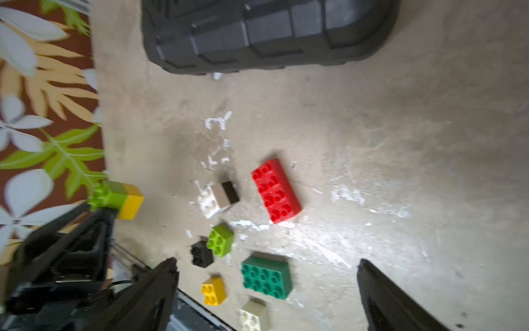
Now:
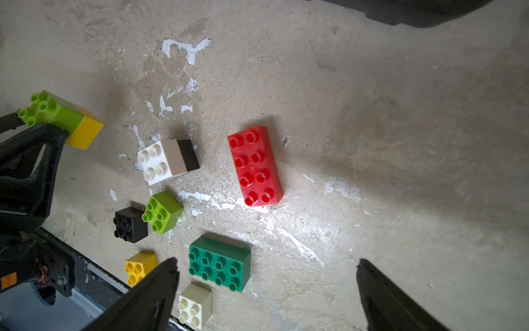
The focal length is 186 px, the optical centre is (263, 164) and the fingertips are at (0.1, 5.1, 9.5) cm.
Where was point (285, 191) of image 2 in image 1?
[302, 205]
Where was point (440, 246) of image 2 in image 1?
[453, 231]
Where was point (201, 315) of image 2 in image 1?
[259, 326]
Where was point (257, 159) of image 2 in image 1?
[272, 184]
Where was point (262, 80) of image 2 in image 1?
[268, 127]
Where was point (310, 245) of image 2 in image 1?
[334, 249]
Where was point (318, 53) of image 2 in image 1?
[300, 97]
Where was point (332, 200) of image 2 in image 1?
[341, 205]
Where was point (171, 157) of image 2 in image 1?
[218, 195]
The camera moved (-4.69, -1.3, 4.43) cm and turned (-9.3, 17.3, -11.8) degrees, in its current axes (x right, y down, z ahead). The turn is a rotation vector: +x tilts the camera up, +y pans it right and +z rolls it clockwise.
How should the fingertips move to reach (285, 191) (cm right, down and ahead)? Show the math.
In image 1: (302, 205)
Lens distortion: small
Without the rotation = (302, 205) rotated by (9.3, -17.3, 11.8) degrees = (239, 175)
Parallax in x = 239 - 285 = -46 px
Pixels from centre = 239 - 263 = -24 px
Depth = (focal length * move right - pixels from centre * move ahead) / parallax = (186 * (-4.69) - (-24) * 4.43) / (-46) = (-872.34 - (-106.32)) / (-46) = -766.02 / (-46) = 16.7 cm
Right of the camera ≈ 2.0 cm
Down from the camera ≈ 2.2 cm
Offset = (right, down, depth) - fingertips = (2.0, 2.2, 16.7) - (0.1, 5.1, 9.5) = (1.9, -2.9, 7.2) cm
Between the fingers? no
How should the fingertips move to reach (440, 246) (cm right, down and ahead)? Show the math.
In image 1: (453, 231)
Lens distortion: small
Without the rotation = (453, 231) rotated by (9.3, -17.3, 11.8) degrees = (348, 212)
Parallax in x = 348 - 440 = -92 px
Pixels from centre = 348 - 263 = 85 px
Depth = (focal length * move right - pixels from centre * move ahead) / parallax = (186 * (-4.69) - 85 * 4.43) / (-92) = (-872.34 - 376.55) / (-92) = -1248.89 / (-92) = 13.6 cm
Right of the camera ≈ 13.0 cm
Down from the camera ≈ 5.6 cm
Offset = (right, down, depth) - fingertips = (13.0, 5.6, 13.6) - (0.1, 5.1, 9.5) = (12.9, 0.5, 4.1) cm
Between the fingers? no
